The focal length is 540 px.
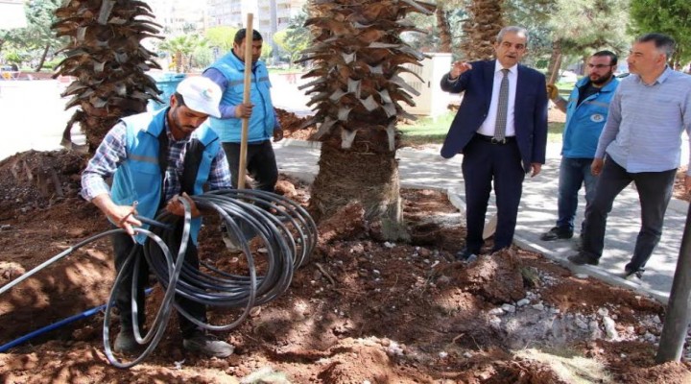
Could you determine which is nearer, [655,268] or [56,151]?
[655,268]

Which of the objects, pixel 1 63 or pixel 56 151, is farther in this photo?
pixel 1 63

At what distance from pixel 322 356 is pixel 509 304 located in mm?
1457

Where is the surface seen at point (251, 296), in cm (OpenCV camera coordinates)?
(-47, 52, 269)

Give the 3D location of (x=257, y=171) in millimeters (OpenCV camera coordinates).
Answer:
(-837, -197, 5121)

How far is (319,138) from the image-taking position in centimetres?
461

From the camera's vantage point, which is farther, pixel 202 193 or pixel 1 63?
pixel 1 63

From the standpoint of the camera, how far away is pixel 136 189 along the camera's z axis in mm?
3057

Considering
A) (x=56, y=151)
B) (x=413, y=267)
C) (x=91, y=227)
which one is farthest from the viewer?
(x=56, y=151)

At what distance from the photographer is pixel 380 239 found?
448cm

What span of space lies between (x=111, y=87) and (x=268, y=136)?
216 centimetres

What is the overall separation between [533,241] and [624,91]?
1.74m

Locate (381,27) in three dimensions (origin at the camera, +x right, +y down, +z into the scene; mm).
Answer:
(293, -1341, 4379)

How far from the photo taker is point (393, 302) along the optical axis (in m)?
3.76

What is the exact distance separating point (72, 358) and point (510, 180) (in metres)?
3.31

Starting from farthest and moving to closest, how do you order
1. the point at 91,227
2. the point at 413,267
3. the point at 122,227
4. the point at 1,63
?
the point at 1,63
the point at 91,227
the point at 413,267
the point at 122,227

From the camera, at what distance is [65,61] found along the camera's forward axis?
6.03 meters

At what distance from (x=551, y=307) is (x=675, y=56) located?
25.5ft

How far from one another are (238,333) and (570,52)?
62.0 ft

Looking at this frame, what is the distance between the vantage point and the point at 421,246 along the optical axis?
475cm

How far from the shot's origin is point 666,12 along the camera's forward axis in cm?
882

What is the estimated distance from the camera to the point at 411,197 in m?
6.80

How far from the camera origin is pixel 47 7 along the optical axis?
151ft
